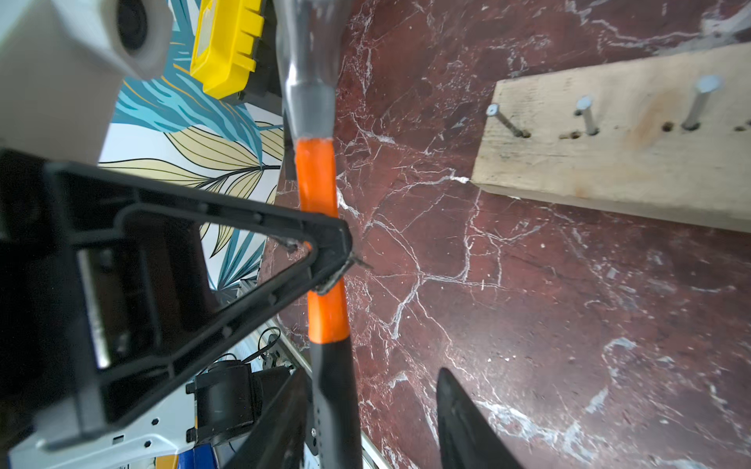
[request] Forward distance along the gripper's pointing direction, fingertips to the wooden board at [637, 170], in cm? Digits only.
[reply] 8.8
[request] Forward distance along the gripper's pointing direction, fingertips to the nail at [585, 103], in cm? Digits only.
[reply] 9.7
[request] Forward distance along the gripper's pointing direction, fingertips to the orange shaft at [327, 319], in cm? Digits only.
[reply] 1.2
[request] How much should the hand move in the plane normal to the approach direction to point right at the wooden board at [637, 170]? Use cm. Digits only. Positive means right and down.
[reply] +15.3, -4.9
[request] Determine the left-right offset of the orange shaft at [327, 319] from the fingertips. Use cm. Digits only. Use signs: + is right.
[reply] -1.6
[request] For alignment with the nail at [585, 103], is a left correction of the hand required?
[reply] nope
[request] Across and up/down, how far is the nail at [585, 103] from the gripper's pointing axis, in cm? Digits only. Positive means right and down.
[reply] +11.8, -8.2
